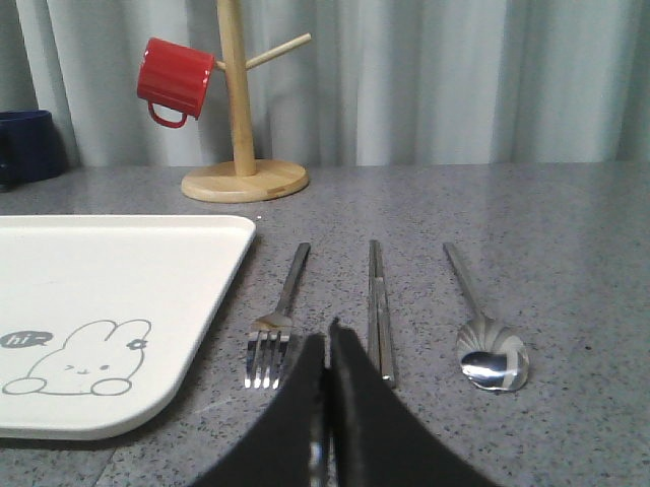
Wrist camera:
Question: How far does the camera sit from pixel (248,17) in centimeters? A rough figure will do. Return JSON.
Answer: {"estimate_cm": 62}

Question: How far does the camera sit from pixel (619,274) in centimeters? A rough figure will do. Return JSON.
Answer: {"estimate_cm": 36}

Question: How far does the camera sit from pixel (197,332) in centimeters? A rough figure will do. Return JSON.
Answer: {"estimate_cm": 28}

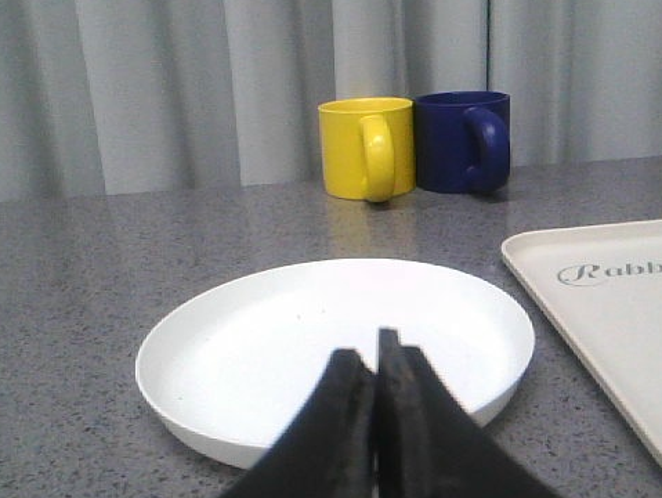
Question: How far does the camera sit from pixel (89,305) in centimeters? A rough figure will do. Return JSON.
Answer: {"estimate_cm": 43}

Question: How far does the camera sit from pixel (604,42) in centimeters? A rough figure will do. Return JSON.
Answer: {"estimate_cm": 65}

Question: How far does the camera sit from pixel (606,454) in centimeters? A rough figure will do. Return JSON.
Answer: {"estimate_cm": 25}

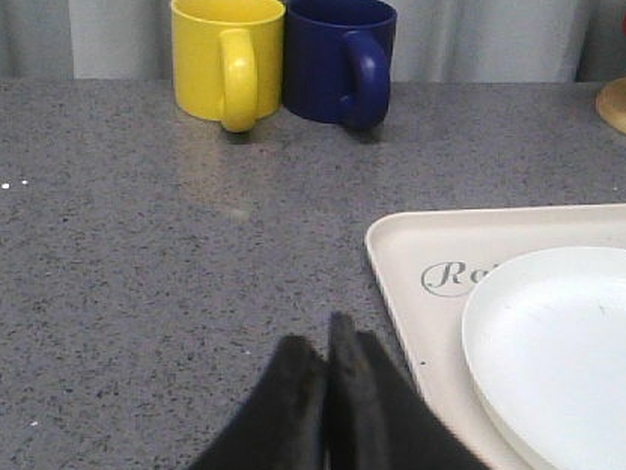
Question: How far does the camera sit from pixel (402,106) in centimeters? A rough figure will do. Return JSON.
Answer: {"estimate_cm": 62}

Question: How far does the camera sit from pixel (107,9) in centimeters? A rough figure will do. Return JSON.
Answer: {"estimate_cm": 61}

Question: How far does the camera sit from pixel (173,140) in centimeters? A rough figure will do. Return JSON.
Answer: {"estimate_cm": 55}

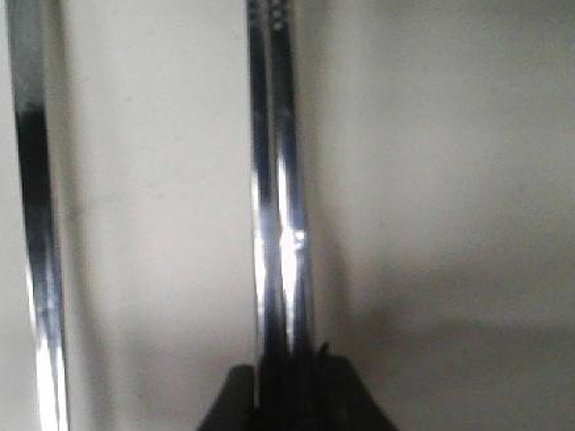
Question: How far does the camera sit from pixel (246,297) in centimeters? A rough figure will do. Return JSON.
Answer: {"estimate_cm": 13}

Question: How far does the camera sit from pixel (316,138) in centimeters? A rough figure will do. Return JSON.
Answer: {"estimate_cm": 13}

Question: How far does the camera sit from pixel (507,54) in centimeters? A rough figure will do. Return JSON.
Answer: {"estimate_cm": 12}

